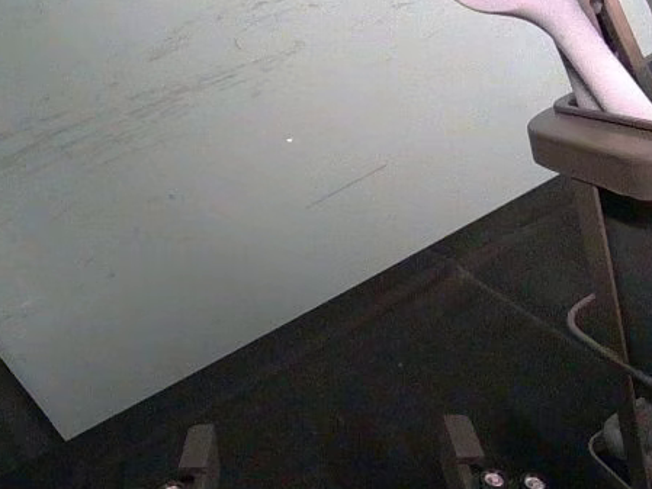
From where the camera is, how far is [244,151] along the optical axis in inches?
27.15

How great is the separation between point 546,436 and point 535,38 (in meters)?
0.61

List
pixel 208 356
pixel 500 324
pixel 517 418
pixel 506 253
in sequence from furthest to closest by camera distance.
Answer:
1. pixel 208 356
2. pixel 506 253
3. pixel 500 324
4. pixel 517 418

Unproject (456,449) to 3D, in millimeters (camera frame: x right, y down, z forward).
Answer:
(38, 59, 170)

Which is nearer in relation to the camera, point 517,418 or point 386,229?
point 517,418

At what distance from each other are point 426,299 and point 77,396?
0.51m

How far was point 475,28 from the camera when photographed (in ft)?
2.43

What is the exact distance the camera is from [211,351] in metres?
0.77

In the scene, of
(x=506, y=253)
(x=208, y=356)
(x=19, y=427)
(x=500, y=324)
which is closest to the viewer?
(x=500, y=324)

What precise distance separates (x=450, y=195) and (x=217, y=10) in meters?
0.41

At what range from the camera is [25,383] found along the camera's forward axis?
2.280 ft

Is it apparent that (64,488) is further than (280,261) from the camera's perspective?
No

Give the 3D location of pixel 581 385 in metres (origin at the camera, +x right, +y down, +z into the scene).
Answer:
(0.152, 0.084, 0.349)

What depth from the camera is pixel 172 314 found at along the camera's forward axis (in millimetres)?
732

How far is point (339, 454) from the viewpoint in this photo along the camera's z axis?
0.35m

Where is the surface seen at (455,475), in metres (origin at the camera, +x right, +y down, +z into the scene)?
(0.037, 0.066, 0.167)

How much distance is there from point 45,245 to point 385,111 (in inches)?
17.53

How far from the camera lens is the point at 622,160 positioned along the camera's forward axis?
170 mm

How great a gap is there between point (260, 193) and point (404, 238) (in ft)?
0.74

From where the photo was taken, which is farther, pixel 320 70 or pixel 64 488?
pixel 320 70

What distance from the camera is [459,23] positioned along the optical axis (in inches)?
28.73

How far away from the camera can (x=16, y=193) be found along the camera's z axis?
61.5 centimetres

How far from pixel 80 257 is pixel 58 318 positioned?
0.08 m
